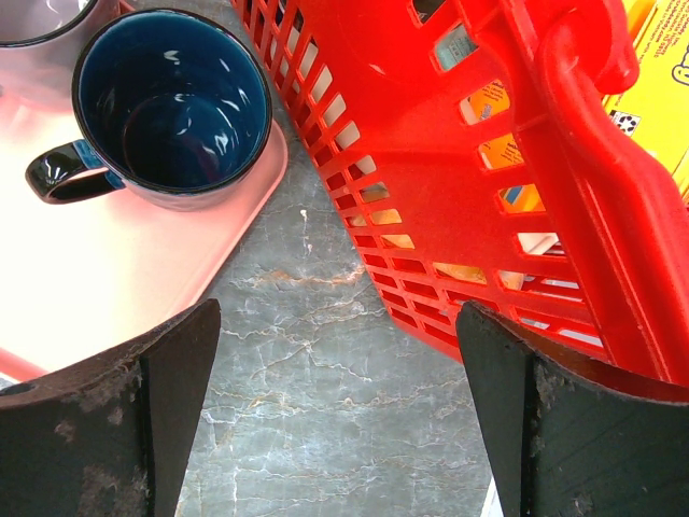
If someone dragged the red basket seen at [371, 97] to the pink rectangular tray seen at [99, 269], would that drag bring the object closer to the camera or farther from it?
Farther.

In a straight line, is the navy mug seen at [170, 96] more than 40 cm from where the gripper's fingertips are? (Y/N)
N.

Using the navy mug as the anchor, say whether the red basket seen at [371, 97] is right or left of it in the image.
Right.

In the image, is the navy mug down or up with respect to the pink rectangular tray seen at [99, 269]?
Up.

How should the gripper move sideways to get away from the pink rectangular tray seen at [99, 269]: to the left or to the right?
Right.

